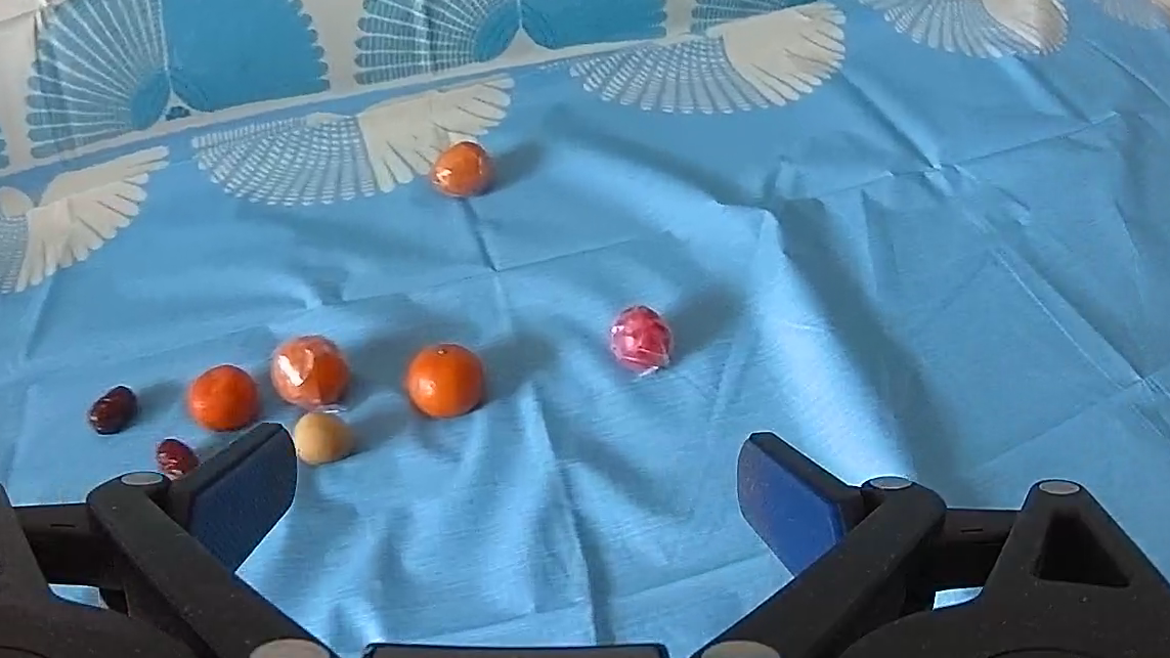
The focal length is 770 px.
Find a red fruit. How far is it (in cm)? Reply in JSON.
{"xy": [640, 341], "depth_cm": 36.8}
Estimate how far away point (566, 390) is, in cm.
37.7
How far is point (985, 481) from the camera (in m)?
0.29
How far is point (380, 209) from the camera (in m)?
0.51
